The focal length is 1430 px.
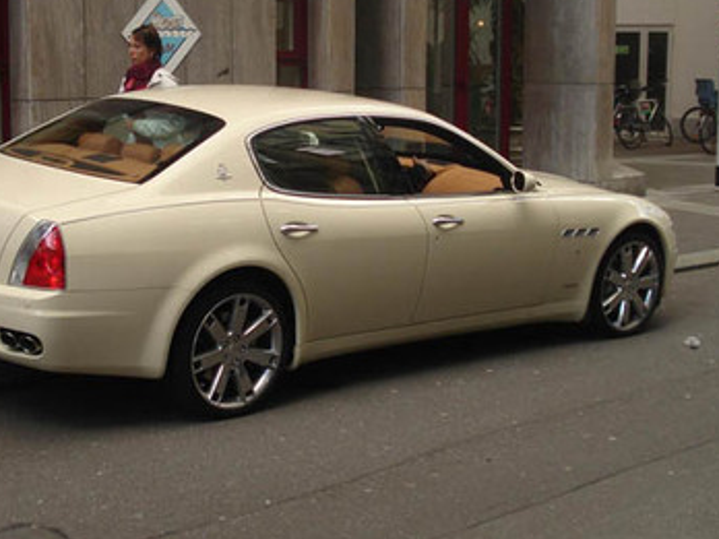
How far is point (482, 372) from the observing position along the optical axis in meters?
8.32

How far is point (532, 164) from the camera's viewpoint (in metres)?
17.6

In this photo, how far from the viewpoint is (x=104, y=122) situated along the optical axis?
771 cm

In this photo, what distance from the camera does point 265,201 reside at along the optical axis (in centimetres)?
716

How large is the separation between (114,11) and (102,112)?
3.98m

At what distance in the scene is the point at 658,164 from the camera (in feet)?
72.5

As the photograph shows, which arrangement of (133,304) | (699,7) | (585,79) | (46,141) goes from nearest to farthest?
(133,304) < (46,141) < (585,79) < (699,7)

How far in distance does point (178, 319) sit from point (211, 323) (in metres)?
0.23

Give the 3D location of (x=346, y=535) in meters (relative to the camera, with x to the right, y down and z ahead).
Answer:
(-0.05, 1.02, 5.52)

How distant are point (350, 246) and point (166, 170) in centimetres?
107

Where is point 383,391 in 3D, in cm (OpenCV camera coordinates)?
(13, 66, 782)

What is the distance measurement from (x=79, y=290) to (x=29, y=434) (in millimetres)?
826

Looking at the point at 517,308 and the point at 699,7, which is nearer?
the point at 517,308

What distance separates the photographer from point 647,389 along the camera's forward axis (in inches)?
315

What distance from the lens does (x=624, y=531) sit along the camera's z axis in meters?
5.64

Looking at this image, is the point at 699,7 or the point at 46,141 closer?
the point at 46,141

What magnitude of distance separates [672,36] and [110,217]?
75.2 ft

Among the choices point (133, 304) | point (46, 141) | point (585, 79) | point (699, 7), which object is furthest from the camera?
point (699, 7)

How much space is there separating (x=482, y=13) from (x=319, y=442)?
1146cm

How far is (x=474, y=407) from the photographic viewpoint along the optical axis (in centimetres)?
751

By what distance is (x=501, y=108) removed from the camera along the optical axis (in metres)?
17.8

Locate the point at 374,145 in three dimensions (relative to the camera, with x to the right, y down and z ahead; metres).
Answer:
(0.09, -0.69, 7.91)

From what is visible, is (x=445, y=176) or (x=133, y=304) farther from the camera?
(x=445, y=176)
